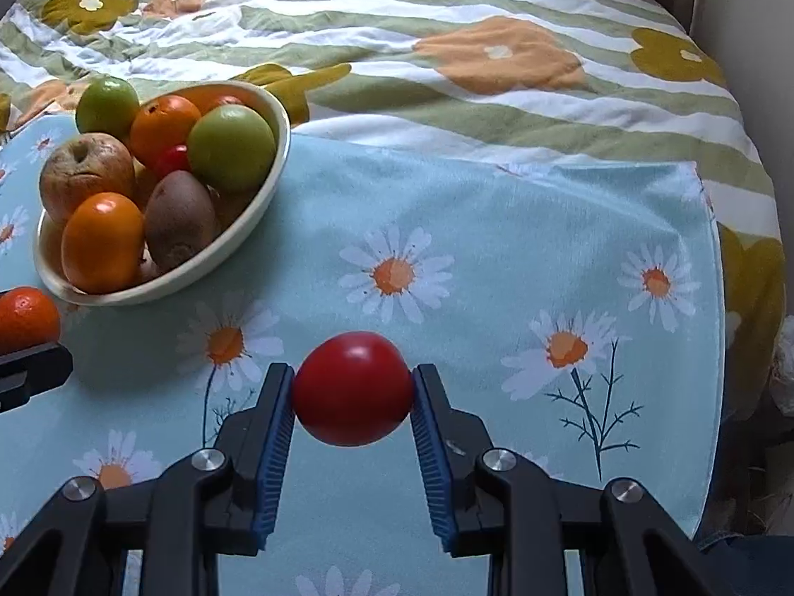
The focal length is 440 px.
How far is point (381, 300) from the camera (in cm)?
22.6
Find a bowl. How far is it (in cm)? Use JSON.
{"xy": [270, 189], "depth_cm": 23.2}
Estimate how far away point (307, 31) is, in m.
0.78
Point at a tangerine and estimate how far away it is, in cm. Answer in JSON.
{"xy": [20, 320], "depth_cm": 12.7}
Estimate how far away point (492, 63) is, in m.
0.61
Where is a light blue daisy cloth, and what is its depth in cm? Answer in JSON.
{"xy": [489, 281], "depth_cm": 22.1}
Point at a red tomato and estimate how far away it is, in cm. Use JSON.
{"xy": [352, 387], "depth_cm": 10.5}
